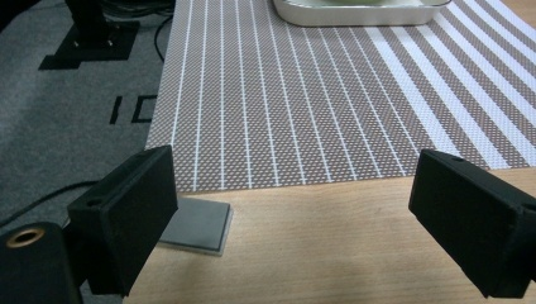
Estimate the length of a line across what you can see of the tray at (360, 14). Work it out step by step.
Real span ≈ 12.4 cm
Edges: (278, 13), (434, 13)
Apparent span = 434 - 278 = 156 px
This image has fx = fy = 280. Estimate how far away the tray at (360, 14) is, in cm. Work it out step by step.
Distance = focal length · real span / apparent span = 280 · 12.4 / 156 = 22.3 cm
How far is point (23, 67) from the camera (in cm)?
112.9
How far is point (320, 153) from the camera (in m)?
0.14
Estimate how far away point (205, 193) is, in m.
0.12
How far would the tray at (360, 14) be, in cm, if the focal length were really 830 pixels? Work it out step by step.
Distance = focal length · real span / apparent span = 830 · 12.4 / 156 = 66.0 cm
